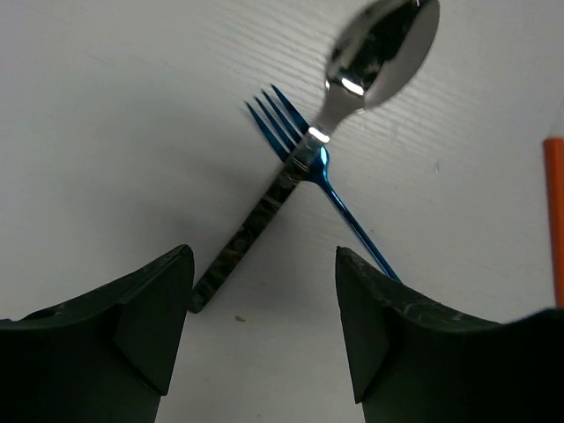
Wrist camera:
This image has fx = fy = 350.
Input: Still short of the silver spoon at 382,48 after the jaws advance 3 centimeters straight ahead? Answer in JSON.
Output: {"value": true}
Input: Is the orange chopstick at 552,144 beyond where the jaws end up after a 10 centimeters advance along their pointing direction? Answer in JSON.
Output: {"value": false}
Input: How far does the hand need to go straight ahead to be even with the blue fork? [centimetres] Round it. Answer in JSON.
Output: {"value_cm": 7}
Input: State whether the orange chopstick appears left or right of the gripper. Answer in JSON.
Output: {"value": "right"}
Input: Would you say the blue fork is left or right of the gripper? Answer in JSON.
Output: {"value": "right"}
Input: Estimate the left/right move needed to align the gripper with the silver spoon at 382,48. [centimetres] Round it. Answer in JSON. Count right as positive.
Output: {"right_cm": 5}
